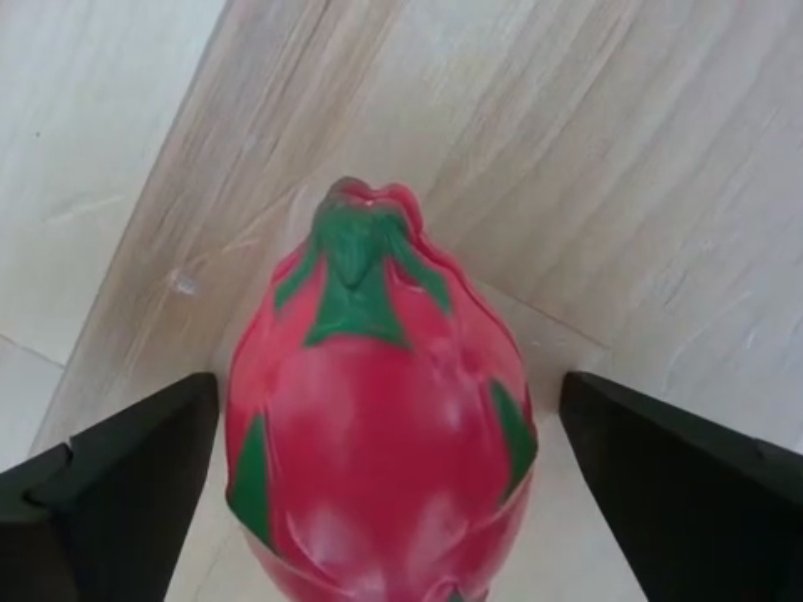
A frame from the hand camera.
**Question:** State the lateral offset of the red strawberry near (377, 417) with respect to the gripper tips.
**Answer:** Left: 0.6 centimetres.

